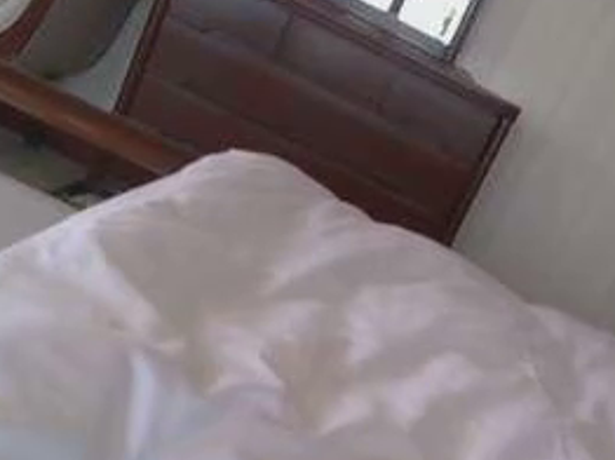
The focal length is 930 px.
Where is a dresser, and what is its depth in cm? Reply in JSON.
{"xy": [249, 59], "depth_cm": 281.0}
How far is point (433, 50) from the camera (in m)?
3.228
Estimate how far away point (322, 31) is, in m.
2.790
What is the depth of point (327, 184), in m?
2.936
